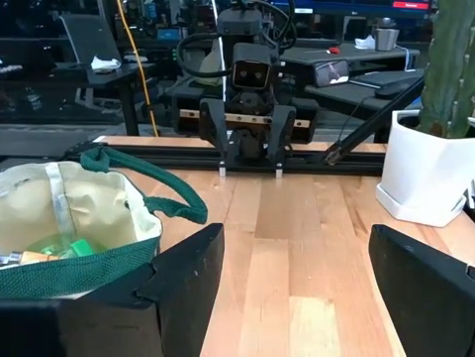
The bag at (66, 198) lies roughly 10 inches from the fingertips.
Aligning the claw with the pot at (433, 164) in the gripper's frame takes 8 inches right and 3 inches down.
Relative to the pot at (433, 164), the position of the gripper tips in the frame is lower.
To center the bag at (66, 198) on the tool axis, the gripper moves 7 inches left and 2 inches down.
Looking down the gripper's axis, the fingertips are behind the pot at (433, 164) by 13 inches.
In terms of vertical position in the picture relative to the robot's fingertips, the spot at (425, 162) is further up.
